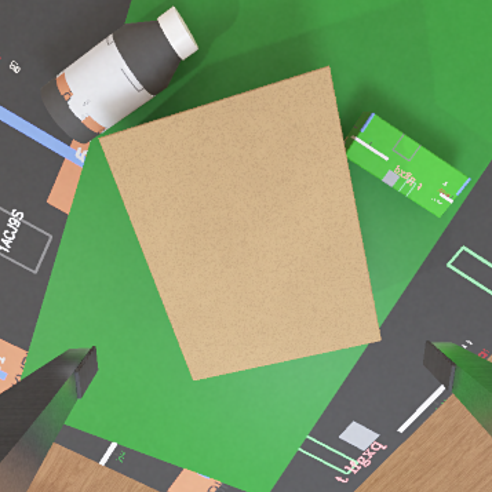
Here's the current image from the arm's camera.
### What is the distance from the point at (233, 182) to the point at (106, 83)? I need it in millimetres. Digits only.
110

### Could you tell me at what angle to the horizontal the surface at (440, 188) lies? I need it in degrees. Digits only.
0

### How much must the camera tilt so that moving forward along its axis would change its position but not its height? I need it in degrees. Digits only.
72

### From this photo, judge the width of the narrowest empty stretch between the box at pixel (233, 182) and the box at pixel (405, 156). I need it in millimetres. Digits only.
4

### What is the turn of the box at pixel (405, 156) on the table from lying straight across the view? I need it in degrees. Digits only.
31

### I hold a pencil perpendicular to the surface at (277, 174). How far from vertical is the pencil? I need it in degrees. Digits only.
0

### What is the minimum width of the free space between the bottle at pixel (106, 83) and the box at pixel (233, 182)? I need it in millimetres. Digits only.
8

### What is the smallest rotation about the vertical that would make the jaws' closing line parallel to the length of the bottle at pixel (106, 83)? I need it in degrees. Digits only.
31

